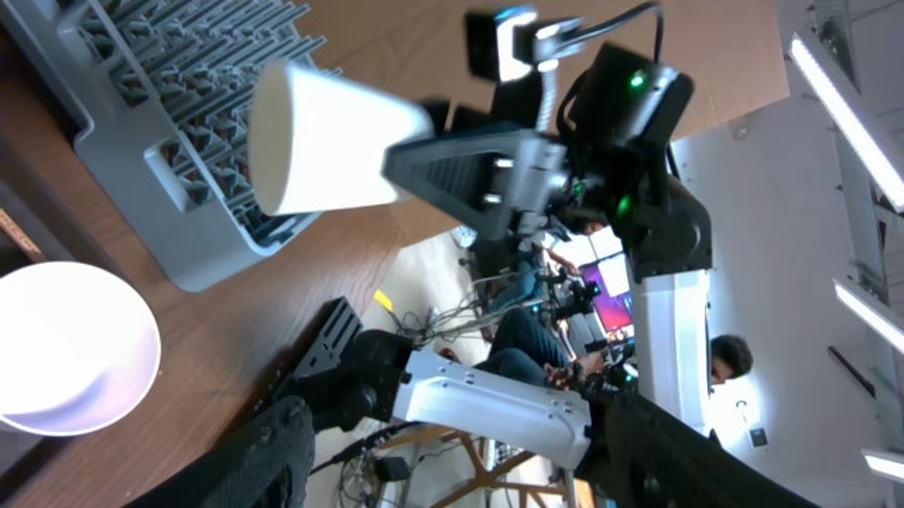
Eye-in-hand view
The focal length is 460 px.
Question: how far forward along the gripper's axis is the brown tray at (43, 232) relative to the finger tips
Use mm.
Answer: 256mm.

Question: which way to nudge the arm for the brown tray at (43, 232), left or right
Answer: My answer: left.

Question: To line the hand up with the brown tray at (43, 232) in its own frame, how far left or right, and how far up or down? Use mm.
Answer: It's 323mm left and 69mm down.

